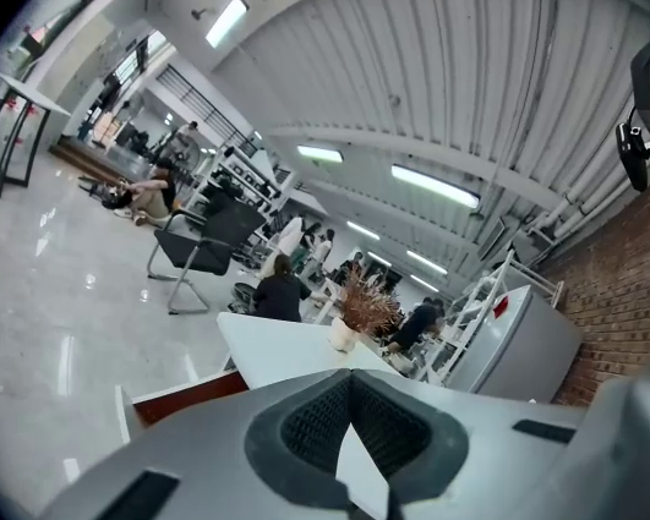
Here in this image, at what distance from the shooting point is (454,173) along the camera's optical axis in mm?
2079

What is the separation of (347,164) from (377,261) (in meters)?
2.91

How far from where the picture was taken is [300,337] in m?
0.48

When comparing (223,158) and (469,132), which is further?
(223,158)

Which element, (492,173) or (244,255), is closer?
(492,173)

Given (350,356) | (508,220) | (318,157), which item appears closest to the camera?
(350,356)

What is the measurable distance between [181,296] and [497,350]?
2.40 meters

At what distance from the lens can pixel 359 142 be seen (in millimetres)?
2632

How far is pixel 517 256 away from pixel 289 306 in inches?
108.78

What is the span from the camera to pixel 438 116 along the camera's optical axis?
1.57 meters

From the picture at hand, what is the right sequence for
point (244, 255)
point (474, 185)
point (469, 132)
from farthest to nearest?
point (244, 255)
point (474, 185)
point (469, 132)

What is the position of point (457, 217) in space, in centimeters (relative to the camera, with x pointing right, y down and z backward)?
(232.7, -82.1, -281.9)

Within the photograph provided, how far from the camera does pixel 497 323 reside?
896mm

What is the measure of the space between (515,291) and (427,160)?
215.4 cm

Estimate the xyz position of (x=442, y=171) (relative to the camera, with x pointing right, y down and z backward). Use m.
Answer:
(1.623, -1.300, -2.230)

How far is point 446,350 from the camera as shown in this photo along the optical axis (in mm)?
1911

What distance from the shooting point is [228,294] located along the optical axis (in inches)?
83.76

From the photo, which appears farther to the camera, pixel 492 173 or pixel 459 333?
pixel 459 333

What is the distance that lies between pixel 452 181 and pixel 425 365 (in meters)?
2.70

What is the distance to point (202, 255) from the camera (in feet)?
4.64

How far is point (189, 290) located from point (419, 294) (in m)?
5.41

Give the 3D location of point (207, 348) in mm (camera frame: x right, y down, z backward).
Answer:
(-861, 608, -1158)

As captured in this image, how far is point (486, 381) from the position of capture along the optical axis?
685 mm
